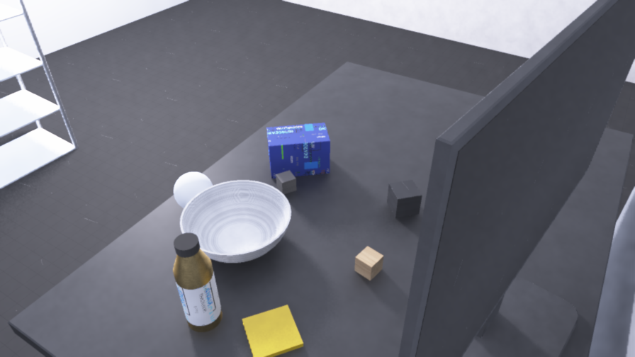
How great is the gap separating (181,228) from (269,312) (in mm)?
192

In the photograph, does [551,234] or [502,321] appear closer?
[502,321]

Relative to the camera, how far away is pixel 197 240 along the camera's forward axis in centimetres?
60.0

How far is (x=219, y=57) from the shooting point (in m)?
2.824

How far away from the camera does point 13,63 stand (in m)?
1.866

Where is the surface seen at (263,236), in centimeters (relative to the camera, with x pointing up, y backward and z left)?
(-9.6, -81.3, 9.0)

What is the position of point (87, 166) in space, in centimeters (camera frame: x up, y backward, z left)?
(4.8, -200.5, 94.2)

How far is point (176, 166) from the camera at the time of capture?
6.577ft

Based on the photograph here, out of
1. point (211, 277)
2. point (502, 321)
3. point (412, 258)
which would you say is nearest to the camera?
point (211, 277)

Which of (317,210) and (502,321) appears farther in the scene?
(317,210)

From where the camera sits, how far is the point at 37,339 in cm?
66.8

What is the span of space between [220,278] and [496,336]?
40.4 cm

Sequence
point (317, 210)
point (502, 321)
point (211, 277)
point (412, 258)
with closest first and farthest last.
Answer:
point (211, 277), point (502, 321), point (412, 258), point (317, 210)

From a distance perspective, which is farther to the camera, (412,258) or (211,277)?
(412,258)

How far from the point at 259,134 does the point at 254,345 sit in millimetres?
520

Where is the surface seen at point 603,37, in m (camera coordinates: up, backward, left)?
(0.116, -0.401, -0.234)

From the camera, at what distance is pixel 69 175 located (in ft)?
6.436

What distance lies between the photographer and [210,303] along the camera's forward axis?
649mm

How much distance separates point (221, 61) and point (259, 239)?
85.08 inches

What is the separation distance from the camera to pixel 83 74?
265.9 centimetres

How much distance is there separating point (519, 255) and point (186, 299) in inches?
16.16

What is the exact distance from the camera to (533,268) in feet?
2.498

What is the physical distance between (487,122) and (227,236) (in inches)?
24.68
